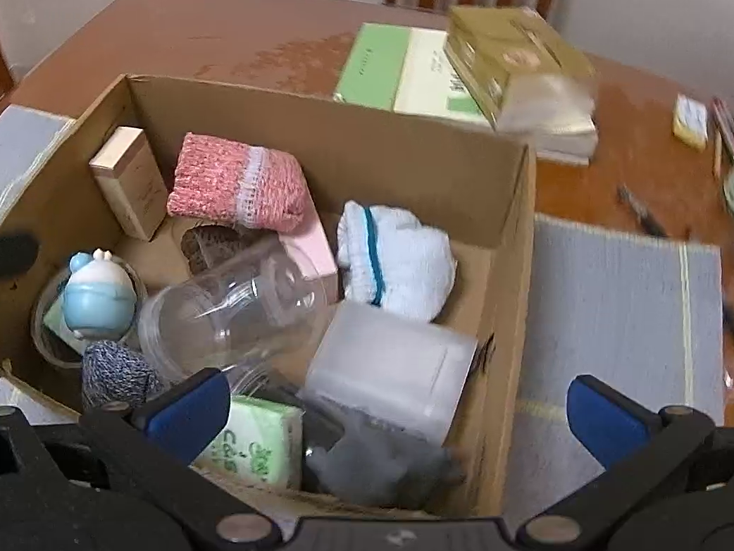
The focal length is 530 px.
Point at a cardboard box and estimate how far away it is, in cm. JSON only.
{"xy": [471, 183], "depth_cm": 32.9}
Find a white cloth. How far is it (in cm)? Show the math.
Pixel: (416, 263)
Edge pixels: (338, 241), (454, 279)
Span in the image = sqrt((454 - 338)^2 + (279 - 241)^2) = 122 px
Physical span ≈ 7.5 cm
Depth = focal length * physical span / span in the image = 530 * 7.5 / 122 = 32.6 cm
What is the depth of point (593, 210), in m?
0.416
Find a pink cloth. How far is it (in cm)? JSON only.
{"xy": [225, 180], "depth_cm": 29.6}
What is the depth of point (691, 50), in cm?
99.8
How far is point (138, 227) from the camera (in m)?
0.347
